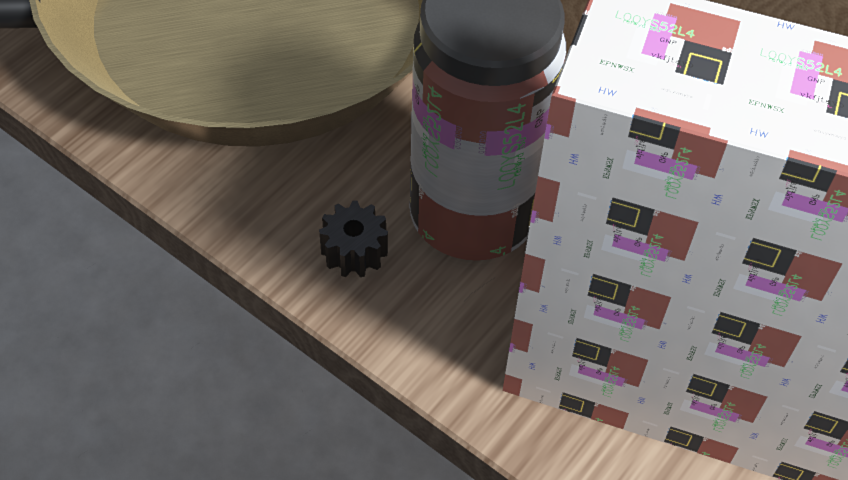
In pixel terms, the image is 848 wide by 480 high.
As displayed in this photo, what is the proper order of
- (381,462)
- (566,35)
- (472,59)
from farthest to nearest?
1. (381,462)
2. (566,35)
3. (472,59)

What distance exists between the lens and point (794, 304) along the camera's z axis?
445mm

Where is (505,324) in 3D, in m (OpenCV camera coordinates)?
(0.040, 0.041, 0.595)

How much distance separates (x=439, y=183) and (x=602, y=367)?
0.11 m

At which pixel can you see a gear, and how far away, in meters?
[354, 239], 0.598 meters

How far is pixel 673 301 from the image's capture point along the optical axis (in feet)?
1.54

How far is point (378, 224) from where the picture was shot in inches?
23.76

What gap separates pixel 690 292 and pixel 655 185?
2.41 inches

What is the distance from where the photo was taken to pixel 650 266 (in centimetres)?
45.6

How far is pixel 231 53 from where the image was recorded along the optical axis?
685 millimetres

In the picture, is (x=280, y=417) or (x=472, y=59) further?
(x=280, y=417)

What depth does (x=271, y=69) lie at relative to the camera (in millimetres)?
679

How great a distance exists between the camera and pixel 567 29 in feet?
2.00

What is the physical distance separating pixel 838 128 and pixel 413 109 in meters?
0.21

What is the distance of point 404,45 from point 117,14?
0.17 metres

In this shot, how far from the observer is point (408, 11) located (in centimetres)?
70.6

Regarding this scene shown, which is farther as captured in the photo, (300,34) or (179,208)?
(300,34)

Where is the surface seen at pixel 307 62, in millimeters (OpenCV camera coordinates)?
(-65, -99, 682)
